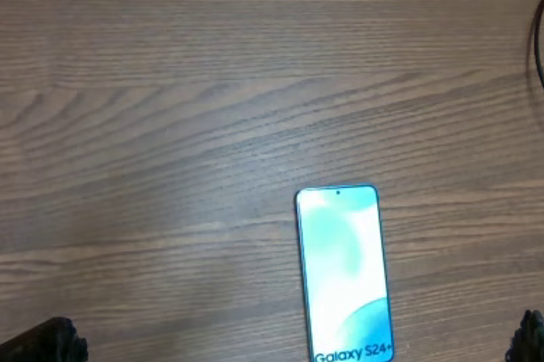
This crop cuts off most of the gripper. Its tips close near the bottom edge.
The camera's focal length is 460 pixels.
Must the jaws be moved left so they line up with the phone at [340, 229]? Yes or no? No
Estimate how far from the lens the phone is. Report lengths in inches. Leave out the unit. 15.7
